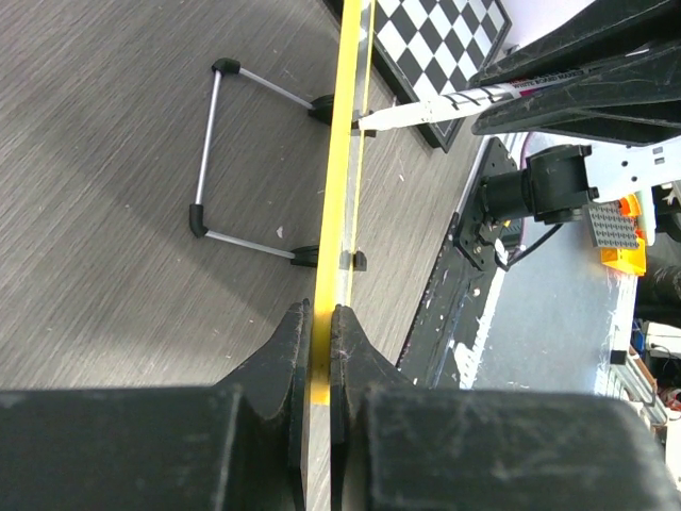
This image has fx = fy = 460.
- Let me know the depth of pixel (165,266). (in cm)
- Around 33.4 cm.
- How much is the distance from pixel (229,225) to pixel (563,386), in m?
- Around 0.620 m.
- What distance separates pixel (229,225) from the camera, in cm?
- Around 37.5 cm.
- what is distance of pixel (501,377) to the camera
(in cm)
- Around 61.6 cm.
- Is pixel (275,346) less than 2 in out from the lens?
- No.
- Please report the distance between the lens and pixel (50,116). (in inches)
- Around 11.6 in.
